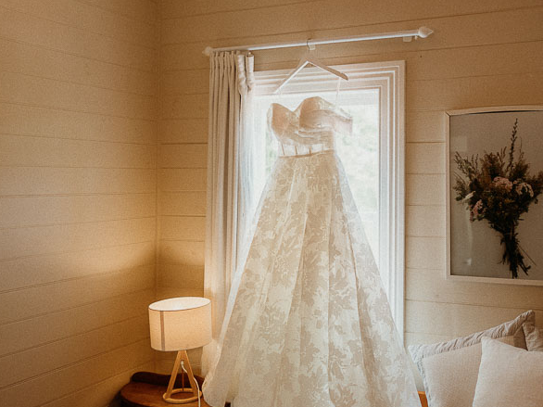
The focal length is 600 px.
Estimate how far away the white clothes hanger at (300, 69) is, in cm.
279.2
